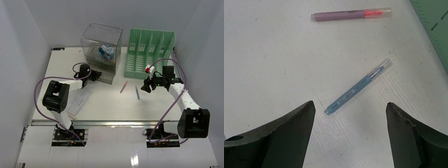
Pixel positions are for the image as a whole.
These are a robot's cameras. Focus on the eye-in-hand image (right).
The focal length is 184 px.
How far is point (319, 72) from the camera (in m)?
0.28
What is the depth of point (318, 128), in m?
0.27
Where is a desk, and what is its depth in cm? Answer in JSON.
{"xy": [264, 56], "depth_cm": 28.4}
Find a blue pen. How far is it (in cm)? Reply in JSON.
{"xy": [356, 86], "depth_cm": 26.4}
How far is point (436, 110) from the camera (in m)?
0.26
